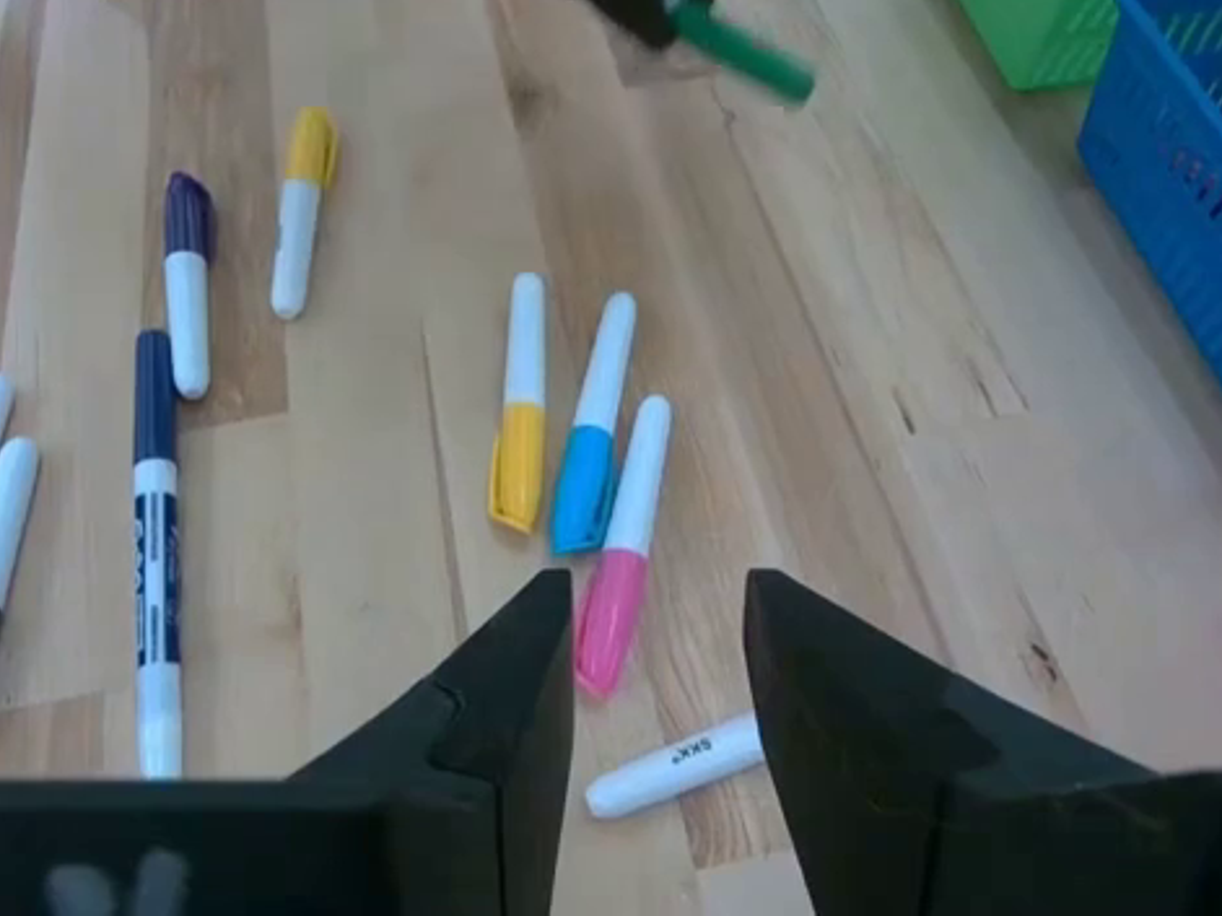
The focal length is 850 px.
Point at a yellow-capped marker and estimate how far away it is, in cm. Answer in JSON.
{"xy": [515, 460], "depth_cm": 23.5}
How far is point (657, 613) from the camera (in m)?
0.225
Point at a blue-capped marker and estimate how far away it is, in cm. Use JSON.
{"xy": [585, 496], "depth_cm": 22.9}
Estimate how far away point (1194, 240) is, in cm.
24.8
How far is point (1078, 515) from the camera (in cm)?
23.7
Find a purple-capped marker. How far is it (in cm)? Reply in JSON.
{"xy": [188, 193], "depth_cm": 28.3}
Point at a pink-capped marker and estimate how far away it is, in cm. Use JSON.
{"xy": [613, 600], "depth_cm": 21.6}
